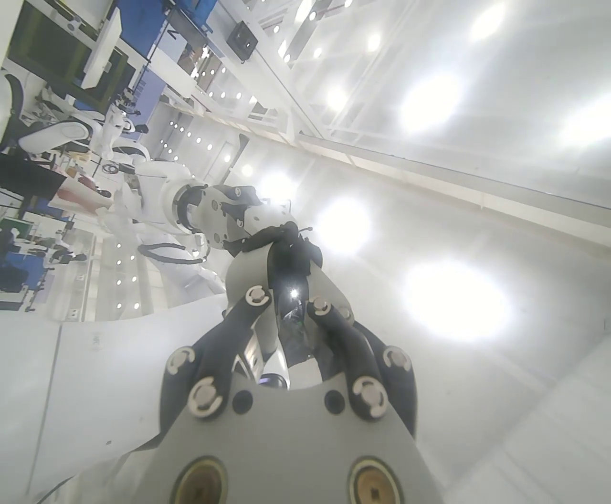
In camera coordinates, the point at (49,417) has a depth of 0.26 meters.
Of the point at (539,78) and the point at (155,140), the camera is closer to the point at (539,78).
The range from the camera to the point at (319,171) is 3.79 meters.
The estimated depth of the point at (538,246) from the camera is 1.82 meters.
